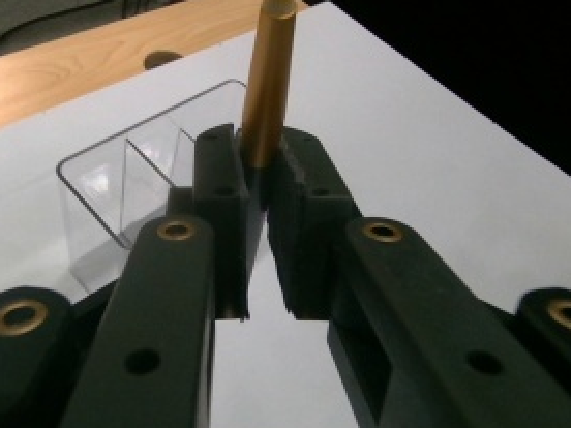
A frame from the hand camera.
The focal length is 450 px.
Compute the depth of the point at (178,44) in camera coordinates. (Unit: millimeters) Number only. 471
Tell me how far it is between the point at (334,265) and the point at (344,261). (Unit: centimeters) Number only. 0.7
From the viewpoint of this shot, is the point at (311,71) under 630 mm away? yes
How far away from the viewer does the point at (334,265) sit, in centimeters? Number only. 8.9
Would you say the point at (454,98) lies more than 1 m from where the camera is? no
